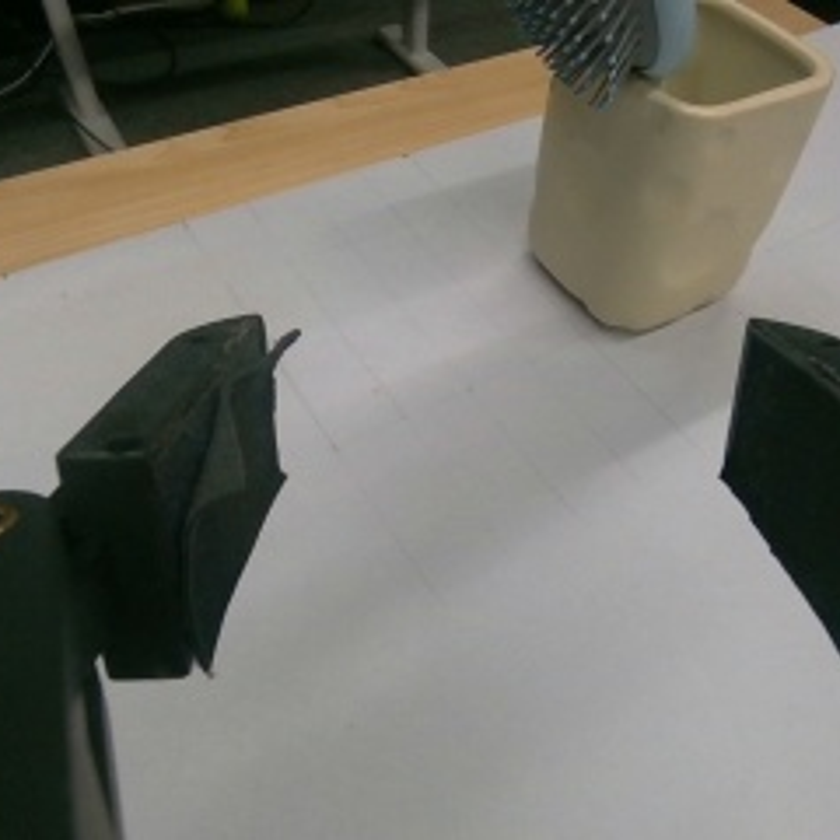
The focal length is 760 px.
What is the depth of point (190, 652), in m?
0.08
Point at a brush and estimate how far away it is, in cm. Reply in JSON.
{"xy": [603, 40], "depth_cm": 22.7}
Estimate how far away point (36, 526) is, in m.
0.07
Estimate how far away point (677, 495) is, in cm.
28.5
